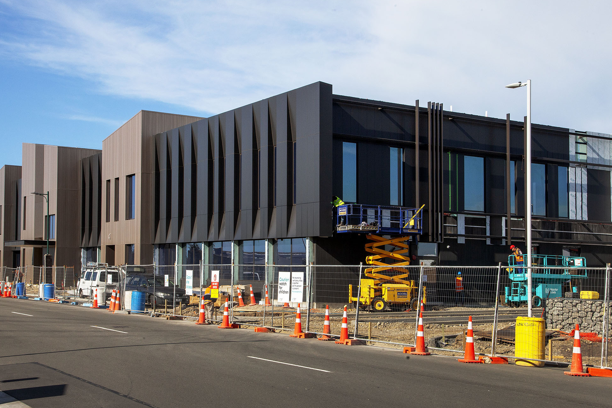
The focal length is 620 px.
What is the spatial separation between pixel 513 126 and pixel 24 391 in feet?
113

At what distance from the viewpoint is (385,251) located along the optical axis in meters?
33.5

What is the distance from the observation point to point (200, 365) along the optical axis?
40.7 feet

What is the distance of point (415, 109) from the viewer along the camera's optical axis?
3561 centimetres

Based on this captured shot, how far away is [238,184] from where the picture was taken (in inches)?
1546

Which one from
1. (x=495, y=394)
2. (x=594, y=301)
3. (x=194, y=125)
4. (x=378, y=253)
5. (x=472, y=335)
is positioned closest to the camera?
(x=495, y=394)

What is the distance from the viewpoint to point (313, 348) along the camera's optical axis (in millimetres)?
15866

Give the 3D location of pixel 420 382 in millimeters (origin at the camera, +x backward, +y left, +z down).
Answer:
(-10850, -2006, 3122)

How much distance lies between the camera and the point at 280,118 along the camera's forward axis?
115 feet

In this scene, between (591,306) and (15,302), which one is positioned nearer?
(591,306)

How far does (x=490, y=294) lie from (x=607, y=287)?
595cm

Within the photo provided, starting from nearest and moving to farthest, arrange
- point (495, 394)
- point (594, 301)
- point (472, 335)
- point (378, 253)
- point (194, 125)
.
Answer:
point (495, 394), point (472, 335), point (594, 301), point (378, 253), point (194, 125)

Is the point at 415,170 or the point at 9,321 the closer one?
the point at 9,321

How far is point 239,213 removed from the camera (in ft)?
127

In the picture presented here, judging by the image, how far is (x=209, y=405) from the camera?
8.67 metres

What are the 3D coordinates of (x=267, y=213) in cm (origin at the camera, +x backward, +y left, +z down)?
(-3612, 223, 52)

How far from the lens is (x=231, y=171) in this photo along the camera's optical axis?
39.3m

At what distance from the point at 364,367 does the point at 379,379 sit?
4.67 ft

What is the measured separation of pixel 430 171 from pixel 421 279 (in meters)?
19.7

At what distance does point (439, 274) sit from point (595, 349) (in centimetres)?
442

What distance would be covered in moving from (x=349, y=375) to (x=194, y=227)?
108 ft

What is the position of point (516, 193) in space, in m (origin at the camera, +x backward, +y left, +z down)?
(-39.04, -13.21, -0.69)

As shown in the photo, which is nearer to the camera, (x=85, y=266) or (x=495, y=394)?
(x=495, y=394)
